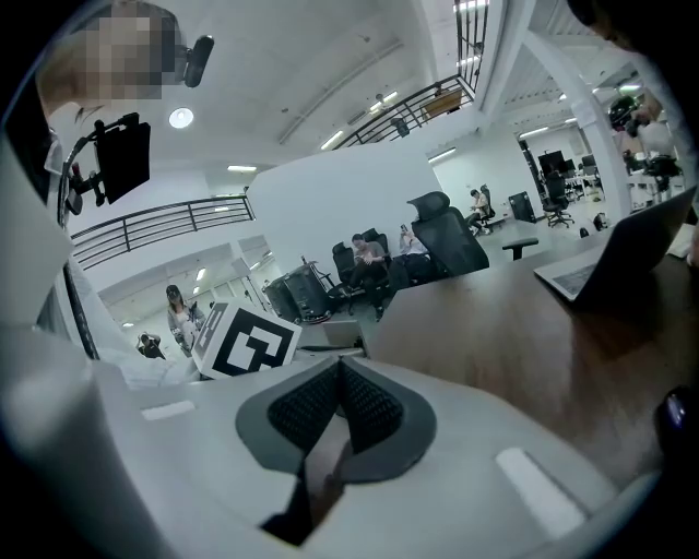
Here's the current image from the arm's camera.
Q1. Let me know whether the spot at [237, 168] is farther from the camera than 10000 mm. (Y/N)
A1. N.

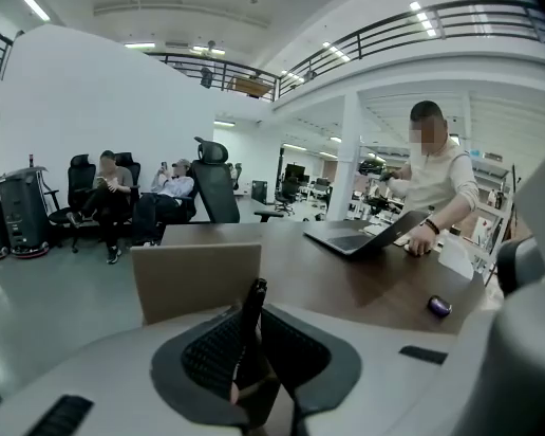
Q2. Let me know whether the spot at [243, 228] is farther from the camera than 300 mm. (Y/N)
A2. Y.

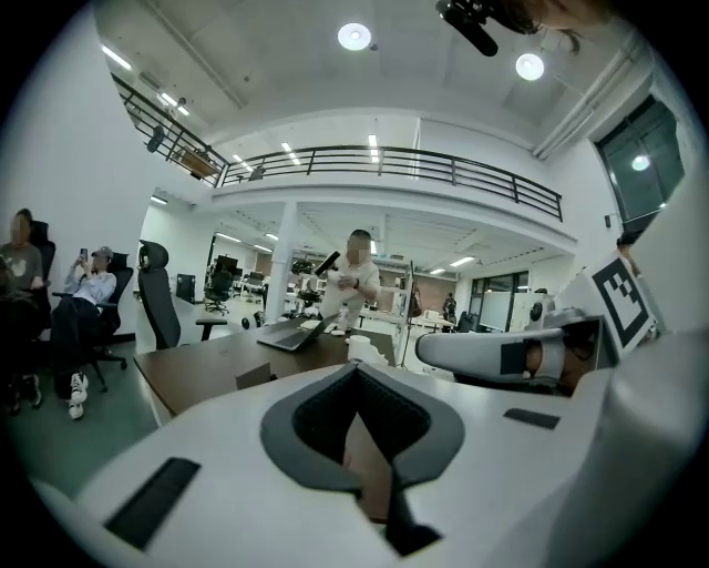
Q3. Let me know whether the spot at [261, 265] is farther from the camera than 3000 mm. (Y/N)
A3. Y.

